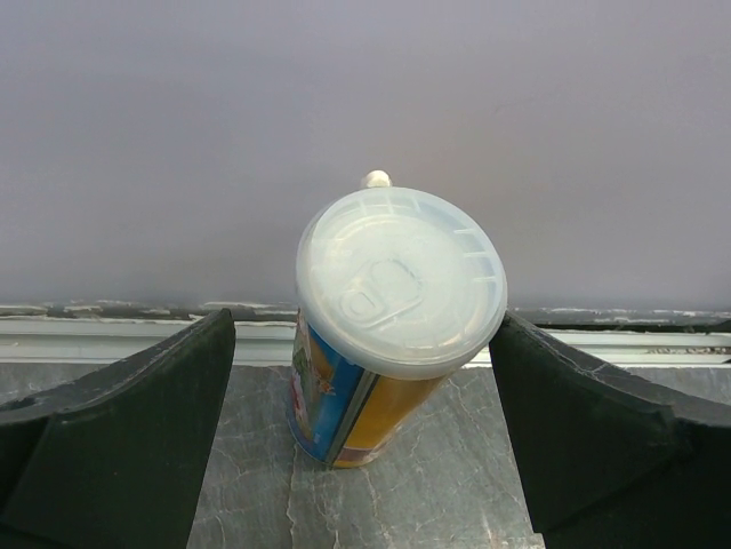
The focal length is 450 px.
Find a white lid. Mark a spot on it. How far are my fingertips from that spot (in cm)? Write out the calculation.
Where the fingertips would meet: pixel (359, 326), depth ≈ 14.9 cm
White lid: pixel (402, 286), depth ≈ 12.9 cm
Ahead = object depth − fingertip depth = 12.9 − 14.9 = -2.0 cm
Right of the fingertips ≈ 1.3 cm
Down from the fingertips ≈ -1.4 cm
Distance = √(ahead² + right² + down²) = √((-2.0)² + 1.3² + (-1.4)²) = 2.8 cm
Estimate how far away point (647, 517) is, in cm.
7.0
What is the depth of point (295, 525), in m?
0.217
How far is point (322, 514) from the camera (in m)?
0.222
